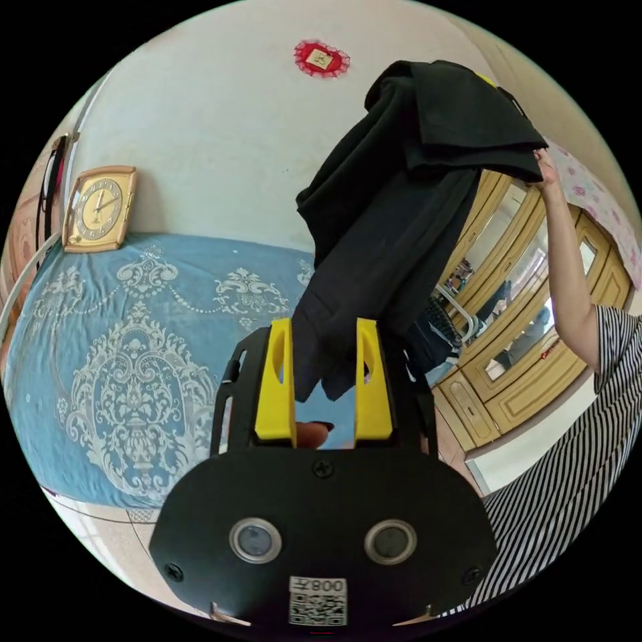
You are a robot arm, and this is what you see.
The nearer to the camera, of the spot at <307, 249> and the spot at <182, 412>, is the spot at <182, 412>.
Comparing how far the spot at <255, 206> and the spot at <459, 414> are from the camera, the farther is the spot at <459, 414>.
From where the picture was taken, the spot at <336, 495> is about 0.041m away.
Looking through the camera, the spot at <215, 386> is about 0.452m away.
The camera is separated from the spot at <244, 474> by 0.044m.
